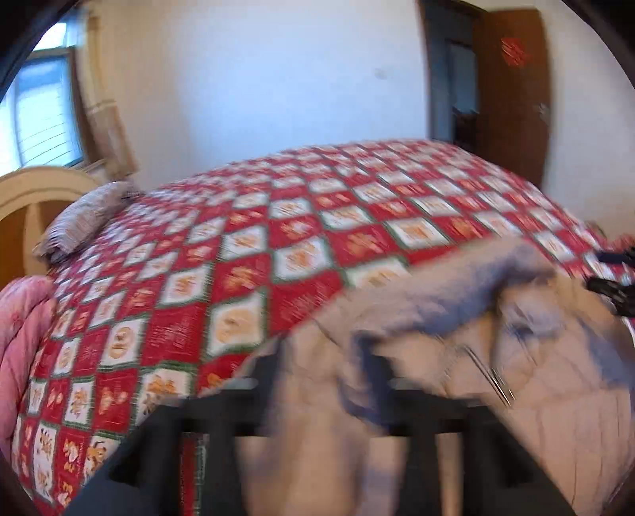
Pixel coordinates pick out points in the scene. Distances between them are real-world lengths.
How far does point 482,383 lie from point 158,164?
7.110 feet

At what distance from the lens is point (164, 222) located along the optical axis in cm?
57.6

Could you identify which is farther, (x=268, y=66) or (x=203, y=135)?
(x=203, y=135)

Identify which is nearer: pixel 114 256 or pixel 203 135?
pixel 114 256

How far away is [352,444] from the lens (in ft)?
0.46

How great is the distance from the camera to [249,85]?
1339 millimetres

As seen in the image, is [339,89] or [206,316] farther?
[339,89]

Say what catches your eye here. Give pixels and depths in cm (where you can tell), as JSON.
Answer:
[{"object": "jacket", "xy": [457, 377], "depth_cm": 17.3}, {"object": "pink quilt", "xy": [20, 357]}]

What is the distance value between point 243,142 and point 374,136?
1.06m

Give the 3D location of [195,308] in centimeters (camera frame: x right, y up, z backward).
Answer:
(-16.9, -4.7, -30.1)

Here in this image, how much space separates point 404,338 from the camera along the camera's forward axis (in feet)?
0.65

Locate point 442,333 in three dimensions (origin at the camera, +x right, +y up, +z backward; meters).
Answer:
(0.113, -0.055, -0.201)

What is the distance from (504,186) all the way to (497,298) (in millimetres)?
526

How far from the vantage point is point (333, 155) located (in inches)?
33.01

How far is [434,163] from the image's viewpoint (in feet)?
2.20

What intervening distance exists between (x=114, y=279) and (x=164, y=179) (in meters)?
1.63

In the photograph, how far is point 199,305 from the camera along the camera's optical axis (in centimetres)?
30.6

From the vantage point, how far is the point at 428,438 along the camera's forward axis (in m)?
0.05
